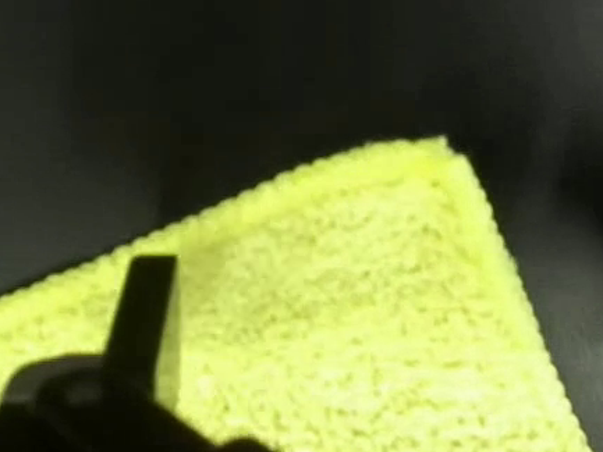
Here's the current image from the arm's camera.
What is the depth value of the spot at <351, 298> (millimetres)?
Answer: 162 mm.
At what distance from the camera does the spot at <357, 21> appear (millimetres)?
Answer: 155 mm.
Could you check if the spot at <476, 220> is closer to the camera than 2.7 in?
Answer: No.
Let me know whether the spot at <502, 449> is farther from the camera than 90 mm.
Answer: Yes.
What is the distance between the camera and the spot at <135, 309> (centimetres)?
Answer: 13.8 cm.
